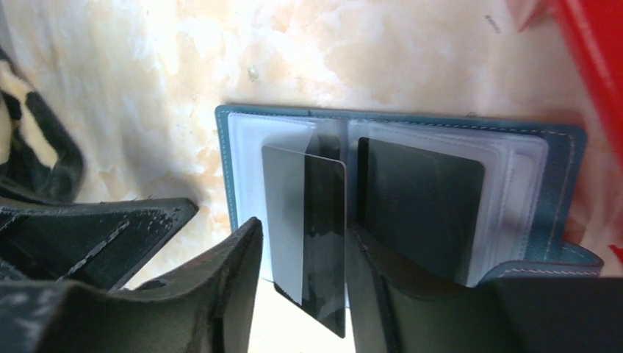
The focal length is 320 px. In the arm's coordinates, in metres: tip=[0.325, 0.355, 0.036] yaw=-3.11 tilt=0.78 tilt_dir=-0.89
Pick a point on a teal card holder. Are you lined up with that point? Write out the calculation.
Teal card holder: pixel (567, 184)
Where the gripper would land, going straight down: (304, 221)
Gap right in the image ≈ 0.097 m
Gap up in the image ≈ 0.029 m
Image right, in the arm's axes = (cos(yaw), sin(yaw)) = (cos(-3.11), sin(-3.11)) = (-1.000, -0.032)
Image up, in the arm's axes = (-sin(yaw), cos(yaw)) = (0.032, -1.000)
Move = gap right × image right + gap up × image up = 0.097 × (-1.000, -0.032) + 0.029 × (0.032, -1.000) = (-0.096, -0.032) m
Goal = tip + move = (0.325, 0.355) + (-0.096, -0.032) = (0.229, 0.323) m
Length of the move = √((-0.096)² + (-0.032)²) = 0.101 m
Lined up (within 0.02 m)? 0.101 ≥ 0.02, so no
